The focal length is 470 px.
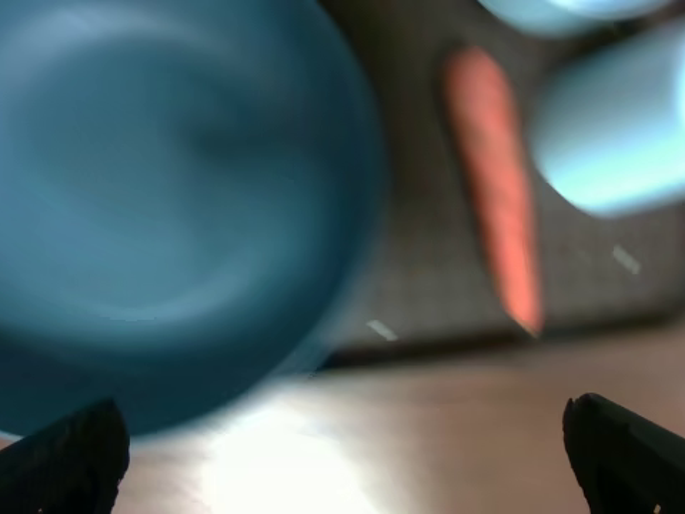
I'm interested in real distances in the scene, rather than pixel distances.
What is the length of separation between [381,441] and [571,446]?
0.15 m

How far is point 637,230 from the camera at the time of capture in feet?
0.84

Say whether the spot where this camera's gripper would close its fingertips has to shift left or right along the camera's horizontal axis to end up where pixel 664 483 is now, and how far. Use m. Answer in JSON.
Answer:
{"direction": "right", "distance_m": 0.049}

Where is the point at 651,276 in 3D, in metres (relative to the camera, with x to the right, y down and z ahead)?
(0.173, 0.011, 0.257)

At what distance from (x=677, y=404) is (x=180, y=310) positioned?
277 millimetres

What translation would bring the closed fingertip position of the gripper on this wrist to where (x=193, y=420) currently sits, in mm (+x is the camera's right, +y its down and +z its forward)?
(-56, 29, 82)

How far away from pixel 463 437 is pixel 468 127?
15.7 cm

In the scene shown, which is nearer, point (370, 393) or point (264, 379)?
point (264, 379)

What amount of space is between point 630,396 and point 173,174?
0.27 m

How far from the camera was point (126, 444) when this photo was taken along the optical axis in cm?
9.6

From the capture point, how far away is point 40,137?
0.661 feet

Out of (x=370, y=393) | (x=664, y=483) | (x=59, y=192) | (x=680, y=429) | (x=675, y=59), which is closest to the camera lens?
(x=664, y=483)

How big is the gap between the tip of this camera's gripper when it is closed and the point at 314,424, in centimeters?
14.3

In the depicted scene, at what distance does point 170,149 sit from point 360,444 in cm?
17.0

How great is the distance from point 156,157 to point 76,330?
0.09 meters

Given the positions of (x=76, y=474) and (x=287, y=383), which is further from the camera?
(x=287, y=383)

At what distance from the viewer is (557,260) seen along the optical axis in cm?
24.8

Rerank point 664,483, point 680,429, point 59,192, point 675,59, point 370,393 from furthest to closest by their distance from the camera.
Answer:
point 680,429 > point 370,393 > point 59,192 > point 675,59 > point 664,483

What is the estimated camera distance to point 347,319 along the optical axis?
23.0cm

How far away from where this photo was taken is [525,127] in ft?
0.80

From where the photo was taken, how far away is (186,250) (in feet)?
0.70

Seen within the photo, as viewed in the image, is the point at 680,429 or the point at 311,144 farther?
the point at 680,429

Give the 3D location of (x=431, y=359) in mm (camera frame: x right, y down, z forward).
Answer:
(46, 52, 238)

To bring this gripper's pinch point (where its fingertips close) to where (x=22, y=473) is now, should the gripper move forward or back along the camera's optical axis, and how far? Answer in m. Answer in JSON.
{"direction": "back", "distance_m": 0.029}

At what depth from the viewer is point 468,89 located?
21.1 centimetres

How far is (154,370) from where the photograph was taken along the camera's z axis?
0.670ft

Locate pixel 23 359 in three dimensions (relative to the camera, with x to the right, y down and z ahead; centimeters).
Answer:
(-13.3, 4.3, 19.2)
